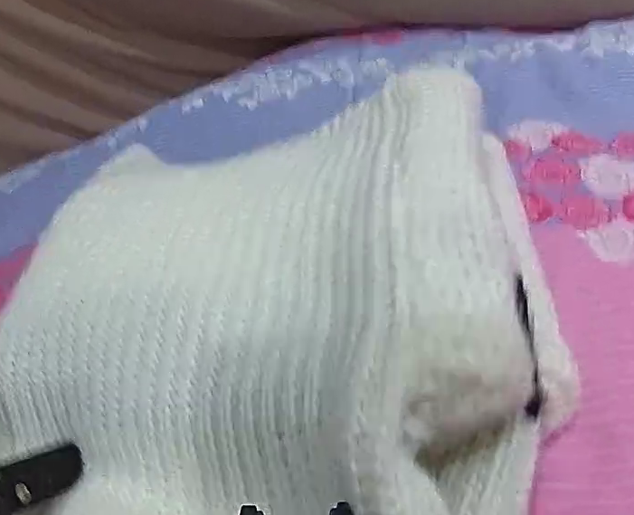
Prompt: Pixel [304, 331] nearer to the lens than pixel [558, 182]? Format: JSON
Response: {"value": true}

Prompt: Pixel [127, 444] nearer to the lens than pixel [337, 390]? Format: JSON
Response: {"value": false}

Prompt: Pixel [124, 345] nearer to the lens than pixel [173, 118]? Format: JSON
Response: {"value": true}

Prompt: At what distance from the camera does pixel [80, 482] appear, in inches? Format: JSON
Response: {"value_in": 6.6}

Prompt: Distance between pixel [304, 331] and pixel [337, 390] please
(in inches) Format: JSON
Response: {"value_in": 1.1}

